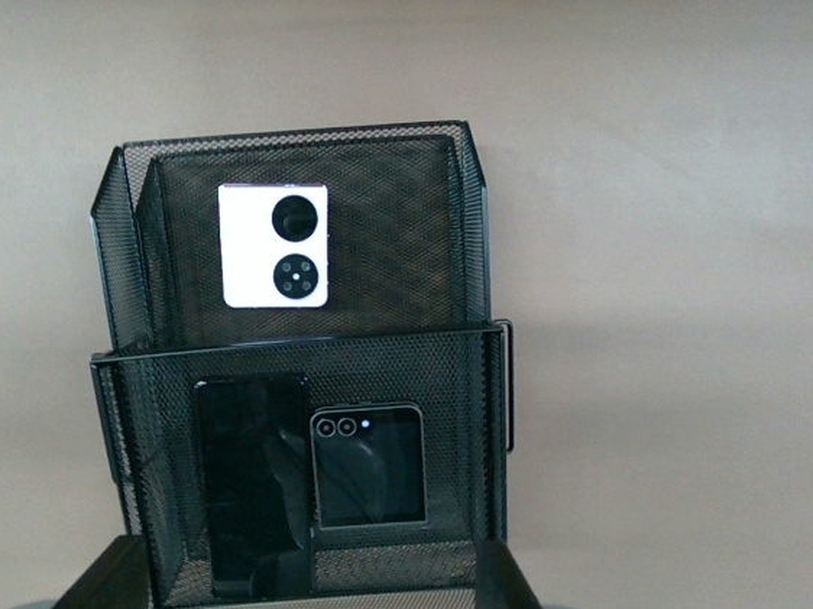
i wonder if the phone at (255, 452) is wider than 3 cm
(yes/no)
Yes.
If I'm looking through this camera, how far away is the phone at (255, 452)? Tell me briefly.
Somewhere near 36.2 cm.
